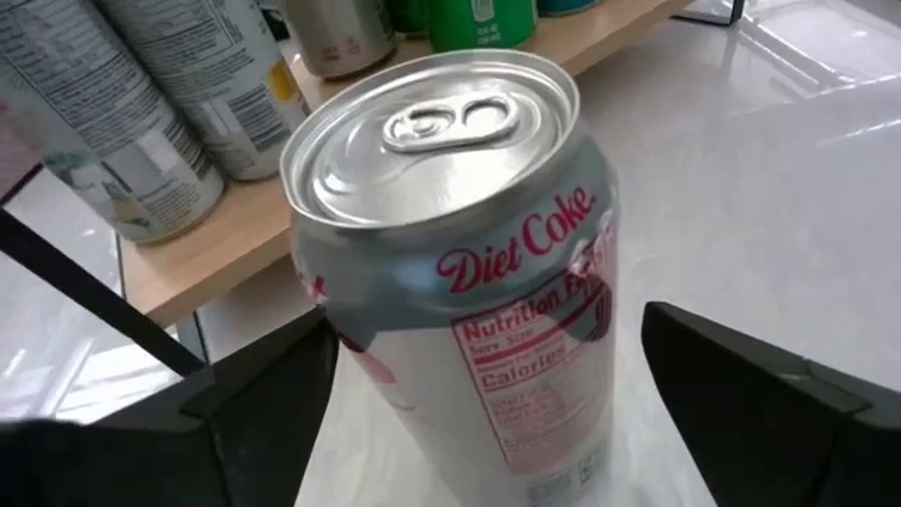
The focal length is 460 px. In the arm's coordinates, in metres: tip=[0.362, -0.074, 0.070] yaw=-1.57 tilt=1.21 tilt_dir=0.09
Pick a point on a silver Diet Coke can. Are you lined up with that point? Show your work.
Silver Diet Coke can: at (465, 268)
Going straight down, the gripper lands at: (493, 331)
Error right in the image ≈ 0.000 m
Error up in the image ≈ -0.012 m (measured in the arm's xy plane; from this camera angle, the point appears above the landing spot)
Image right, in the arm's axes = (cos(yaw), sin(yaw)) = (cos(-1.57), sin(-1.57)) = (0.001, -1.000)
Image up, in the arm's axes = (-sin(yaw), cos(yaw)) = (1.000, 0.001)
Move = error right * image right + error up * image up = 0.000 * (0.001, -1.000) + (-0.012) * (1.000, 0.001) = (-0.012, 0.000) m
Goal = tip + move = (0.362, -0.074) + (-0.012, 0.000) = (0.350, -0.074) m
Length of the move = sqrt((-0.012)^2 + 0.000^2) = 0.012 m
Lined up (within 0.02 m)? 0.012 < 0.02, so yes
